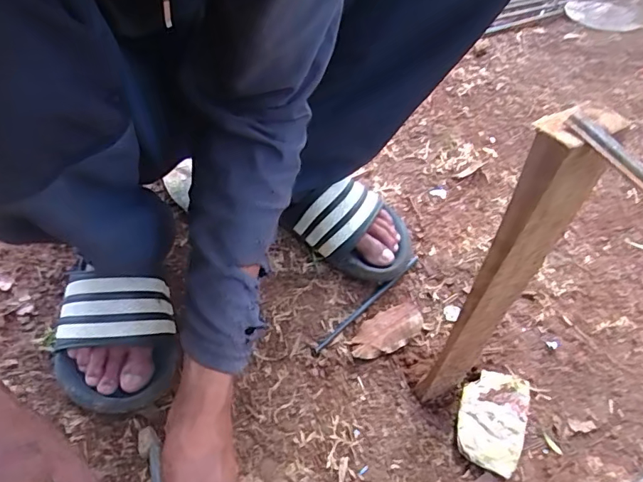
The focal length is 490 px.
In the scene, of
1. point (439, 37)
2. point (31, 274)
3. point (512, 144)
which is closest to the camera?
point (439, 37)

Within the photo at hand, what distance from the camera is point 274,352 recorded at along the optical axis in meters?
0.539

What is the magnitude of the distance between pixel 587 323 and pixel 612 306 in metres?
0.044

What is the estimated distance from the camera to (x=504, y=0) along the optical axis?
0.416 metres

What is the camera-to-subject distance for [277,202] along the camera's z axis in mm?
399

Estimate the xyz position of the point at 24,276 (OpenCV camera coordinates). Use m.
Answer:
(-0.352, 0.042, 0.576)

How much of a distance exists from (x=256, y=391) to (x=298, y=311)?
0.103 m

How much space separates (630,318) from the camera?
0.606 meters

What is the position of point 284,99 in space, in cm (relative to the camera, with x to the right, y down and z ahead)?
(-2.8, -10.7, 36.7)

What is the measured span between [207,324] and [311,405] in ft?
0.587

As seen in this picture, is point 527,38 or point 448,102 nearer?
point 448,102

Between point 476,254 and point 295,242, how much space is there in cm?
24.2

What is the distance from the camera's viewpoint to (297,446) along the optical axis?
1.589 ft

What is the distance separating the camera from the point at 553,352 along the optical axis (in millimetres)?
579

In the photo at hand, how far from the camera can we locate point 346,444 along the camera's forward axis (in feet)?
1.605

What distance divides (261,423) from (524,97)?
707 millimetres

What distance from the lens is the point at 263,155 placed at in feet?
1.264

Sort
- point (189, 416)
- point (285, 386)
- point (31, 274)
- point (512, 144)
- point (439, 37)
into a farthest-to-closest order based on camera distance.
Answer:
1. point (512, 144)
2. point (31, 274)
3. point (285, 386)
4. point (439, 37)
5. point (189, 416)

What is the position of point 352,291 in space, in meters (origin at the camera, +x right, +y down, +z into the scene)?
(0.038, 0.062, 0.590)

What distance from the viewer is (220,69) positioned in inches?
13.38

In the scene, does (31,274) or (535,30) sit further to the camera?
(535,30)

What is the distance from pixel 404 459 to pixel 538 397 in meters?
0.176

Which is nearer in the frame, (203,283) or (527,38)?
(203,283)
